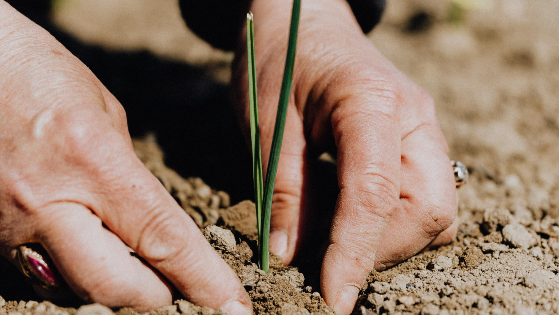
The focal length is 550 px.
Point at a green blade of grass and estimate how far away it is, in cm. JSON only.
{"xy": [255, 121], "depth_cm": 20.5}
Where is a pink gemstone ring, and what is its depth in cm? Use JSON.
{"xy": [37, 268], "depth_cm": 18.4}
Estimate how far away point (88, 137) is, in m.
0.18
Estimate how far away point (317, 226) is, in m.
0.25
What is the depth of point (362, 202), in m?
0.21
